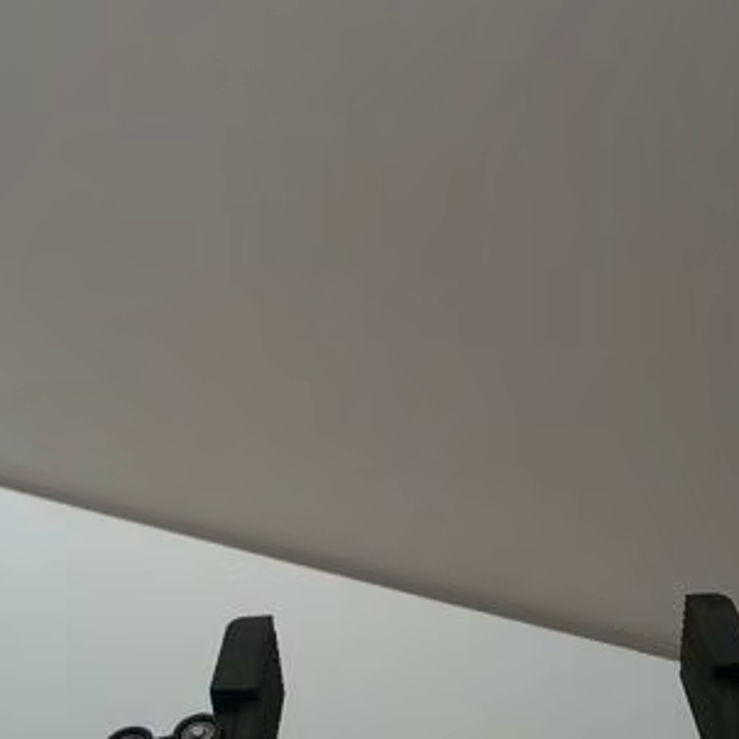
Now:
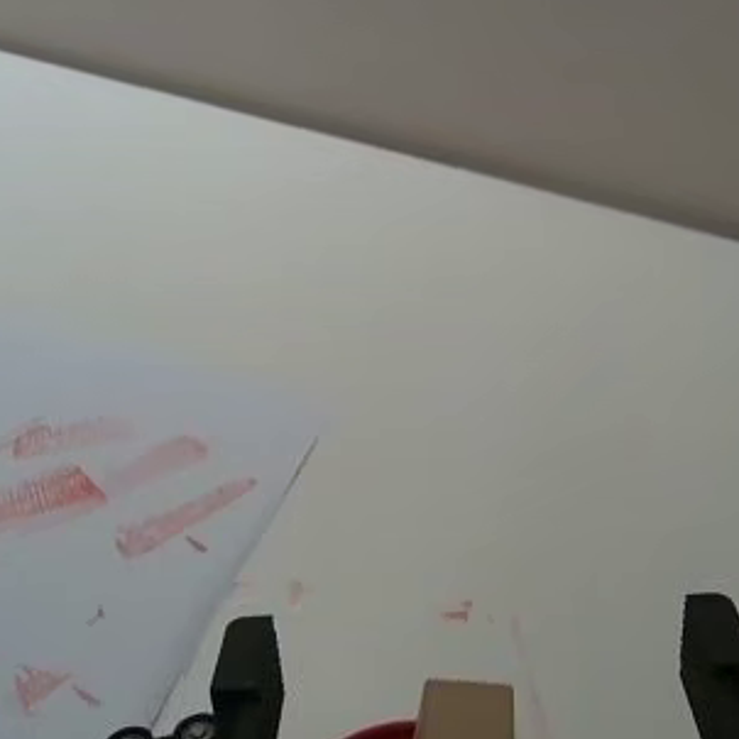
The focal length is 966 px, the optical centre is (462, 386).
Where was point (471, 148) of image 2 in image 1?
[559, 608]
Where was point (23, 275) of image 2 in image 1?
out of view
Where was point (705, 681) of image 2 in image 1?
on the gripper
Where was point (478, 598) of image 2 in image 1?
out of view
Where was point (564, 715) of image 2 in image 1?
out of view
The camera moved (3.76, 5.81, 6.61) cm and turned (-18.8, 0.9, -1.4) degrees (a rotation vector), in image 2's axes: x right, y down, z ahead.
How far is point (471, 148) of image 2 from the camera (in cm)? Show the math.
Match in image 1: (559, 608)
Lens distortion: small
With the camera's turn undone = (559, 608) rotated by (18.8, -0.9, 1.4) degrees = (540, 289)
Parallax in y = 289 - 148 = 141 px
Pixels from centre = 289 - 386 = -97 px
Depth = (focal length × move down - pixels from centre × move ahead) / parallax = (966 × 5.81 - (-97) × 6.61) / 141 = (5612.46 - (-641.17)) / 141 = 6253.63 / 141 = 44.4 cm
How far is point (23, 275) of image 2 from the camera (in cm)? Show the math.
Match in image 1: out of view, so can't triangulate
Estimated depth ≈ 33.9 cm
